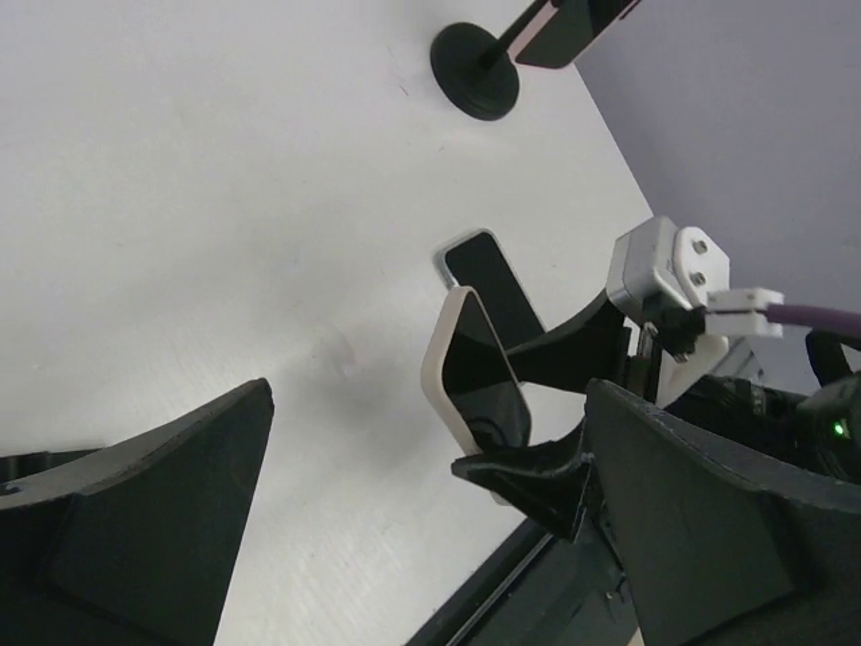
Along the gripper's pointing direction, the phone at pixel (474, 261) lies ahead of the fingertips by 11.6 inches.
To line the gripper up with the phone at pixel (474, 261), it needs to move 1.6 inches right.
